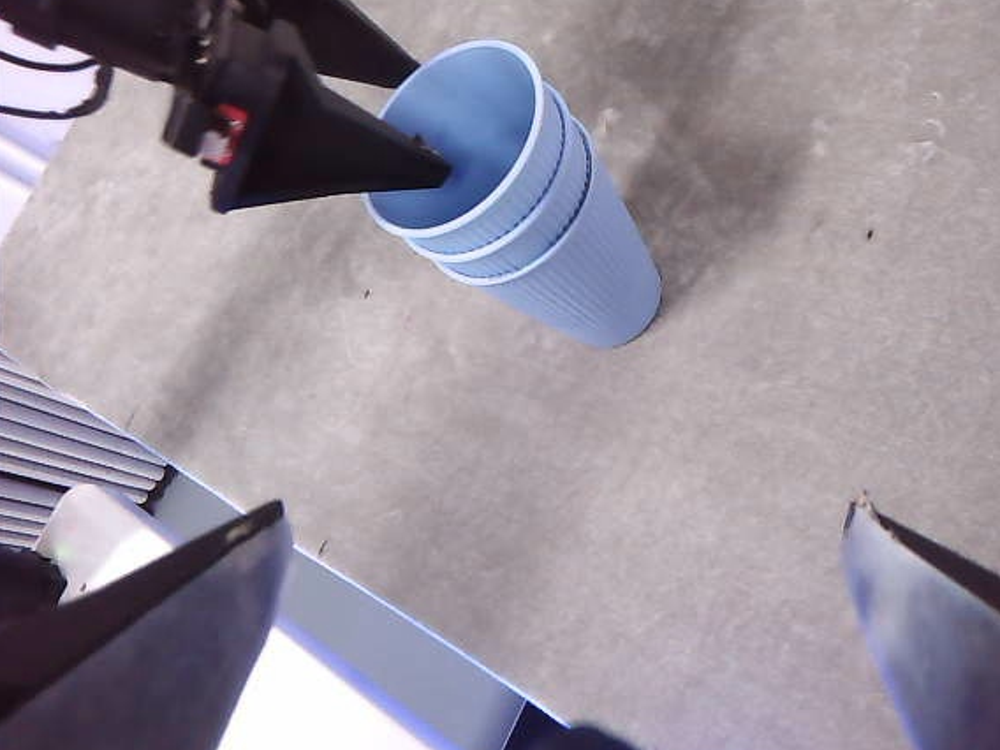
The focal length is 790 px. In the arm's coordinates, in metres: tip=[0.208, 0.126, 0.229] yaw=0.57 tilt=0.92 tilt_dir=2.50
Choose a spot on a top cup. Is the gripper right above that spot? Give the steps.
Top cup: at (476, 102)
Going straight down, the gripper lands at: (802, 669)
Offset right in the picture ≈ -0.080 m
Offset up in the picture ≈ 0.205 m
Picture right, in the arm's axes = (cos(yaw), sin(yaw)) = (cos(0.57), sin(0.57)) = (0.842, 0.540)
Picture up, in the arm's axes = (-sin(yaw), cos(yaw)) = (-0.540, 0.842)
Move = offset right · picture right + offset up · picture up = -0.080 · (0.842, 0.540) + 0.205 · (-0.540, 0.842) = (-0.178, 0.129) m
Goal = tip + move = (0.208, 0.126) + (-0.178, 0.129) = (0.030, 0.255) m
Length of the move = √((-0.178)² + 0.129²) = 0.220 m
Lined up (within 0.02 m)? 0.220 ≥ 0.02, so no
